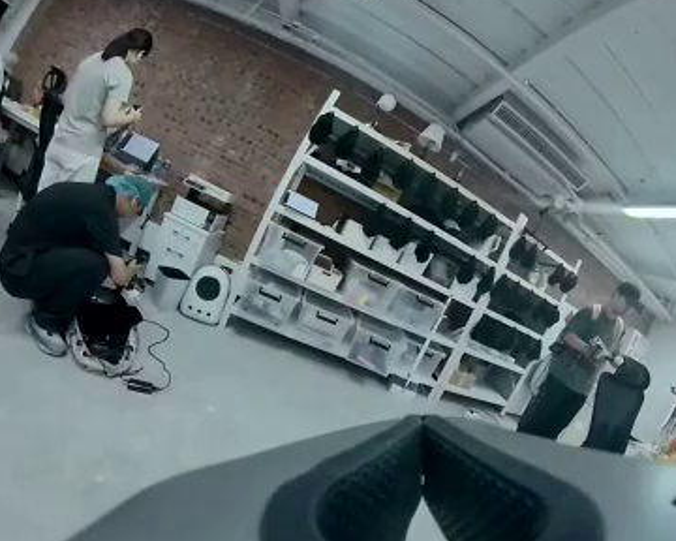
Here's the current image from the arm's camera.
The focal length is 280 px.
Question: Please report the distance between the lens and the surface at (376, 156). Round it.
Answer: 208cm

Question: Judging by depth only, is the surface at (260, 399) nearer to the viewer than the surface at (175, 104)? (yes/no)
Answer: yes

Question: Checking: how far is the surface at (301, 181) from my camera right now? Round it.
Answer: 264cm

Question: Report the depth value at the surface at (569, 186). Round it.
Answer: 219cm

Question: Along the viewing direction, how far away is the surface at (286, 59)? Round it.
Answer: 252cm

